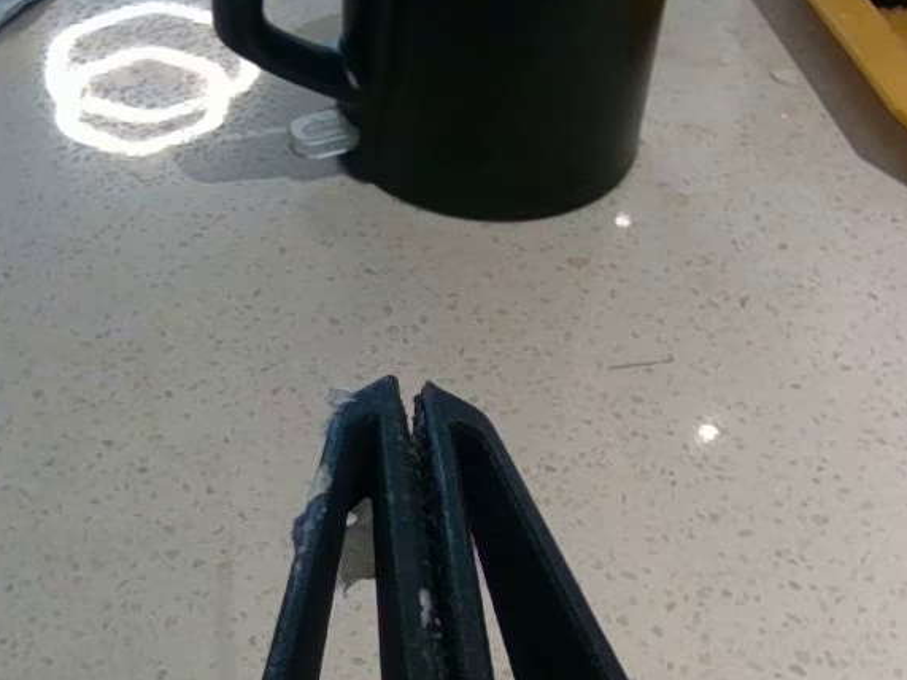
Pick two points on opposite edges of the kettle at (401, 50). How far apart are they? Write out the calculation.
True span ≈ 16.9 cm
Edges: (232, 50), (653, 50)
Apparent span = 653 − 232 = 421 px
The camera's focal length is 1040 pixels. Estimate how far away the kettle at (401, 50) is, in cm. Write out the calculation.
Depth = focal length × true span ÷ apparent span = 1040 × 16.9 ÷ 421 = 41.7 cm
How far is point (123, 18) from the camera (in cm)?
56.0
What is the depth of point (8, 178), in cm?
46.9
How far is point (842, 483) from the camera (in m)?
0.35
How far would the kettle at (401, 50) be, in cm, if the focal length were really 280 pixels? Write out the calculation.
Depth = focal length × true span ÷ apparent span = 280 × 16.9 ÷ 421 = 11.2 cm
